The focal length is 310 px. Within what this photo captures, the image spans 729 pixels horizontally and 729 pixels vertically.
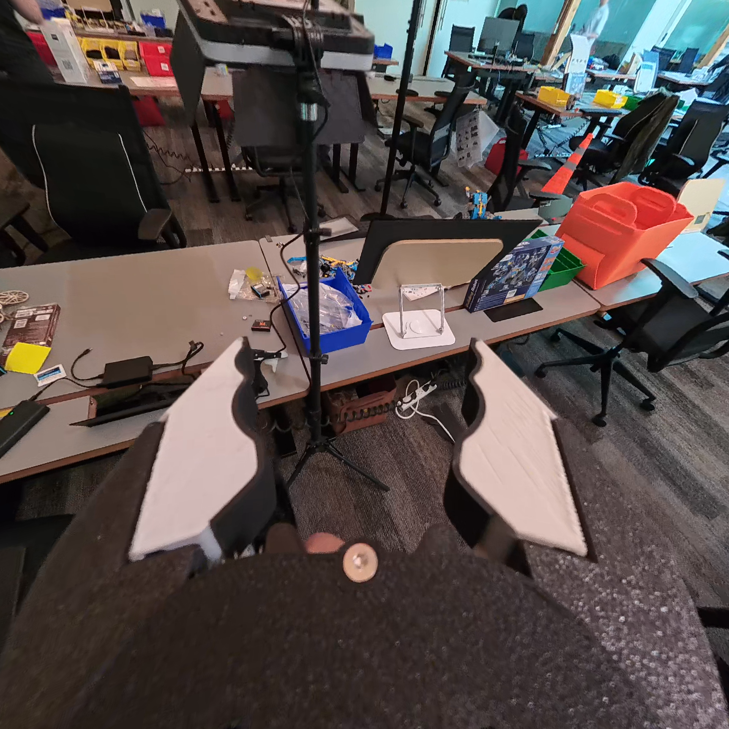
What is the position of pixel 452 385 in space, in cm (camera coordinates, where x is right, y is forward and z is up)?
(50.3, 175.7, -12.1)

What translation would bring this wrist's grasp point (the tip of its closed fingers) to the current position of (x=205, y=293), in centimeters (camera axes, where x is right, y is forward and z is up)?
(-53.3, 87.4, 22.3)

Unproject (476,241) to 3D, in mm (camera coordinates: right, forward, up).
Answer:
(288, 789, 318)

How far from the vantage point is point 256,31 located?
330mm

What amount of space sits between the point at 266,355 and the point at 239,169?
312.9cm

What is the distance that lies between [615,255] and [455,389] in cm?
92.0

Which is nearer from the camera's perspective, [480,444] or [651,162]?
[480,444]

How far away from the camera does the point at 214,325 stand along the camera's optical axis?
0.951 metres

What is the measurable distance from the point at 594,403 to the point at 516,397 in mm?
2159

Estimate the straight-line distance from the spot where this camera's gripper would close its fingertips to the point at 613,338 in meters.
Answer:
2.712

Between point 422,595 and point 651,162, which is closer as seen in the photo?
point 422,595

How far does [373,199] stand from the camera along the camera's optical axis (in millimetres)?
3053

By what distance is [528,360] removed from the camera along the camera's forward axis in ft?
6.423

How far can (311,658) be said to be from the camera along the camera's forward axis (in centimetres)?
4.1

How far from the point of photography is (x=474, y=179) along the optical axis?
363.0 cm

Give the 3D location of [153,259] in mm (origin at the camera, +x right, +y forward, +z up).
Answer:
(-757, 1100, 376)

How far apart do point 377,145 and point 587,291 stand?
3806 mm

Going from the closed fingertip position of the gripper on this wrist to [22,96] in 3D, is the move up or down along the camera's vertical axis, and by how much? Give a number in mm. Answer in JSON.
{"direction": "up", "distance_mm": 976}

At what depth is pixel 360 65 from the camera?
390 mm

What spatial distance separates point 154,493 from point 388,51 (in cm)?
549.8

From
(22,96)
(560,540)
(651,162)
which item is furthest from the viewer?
(651,162)

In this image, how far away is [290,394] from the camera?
834 mm

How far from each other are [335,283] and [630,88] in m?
7.146

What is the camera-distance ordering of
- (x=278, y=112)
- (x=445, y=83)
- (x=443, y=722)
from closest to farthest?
(x=443, y=722), (x=278, y=112), (x=445, y=83)

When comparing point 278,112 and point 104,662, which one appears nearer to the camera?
point 104,662

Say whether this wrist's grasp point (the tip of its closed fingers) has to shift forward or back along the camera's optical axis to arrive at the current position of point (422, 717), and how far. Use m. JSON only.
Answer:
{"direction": "back", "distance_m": 0.115}

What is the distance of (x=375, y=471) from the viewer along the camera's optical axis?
142.1 cm
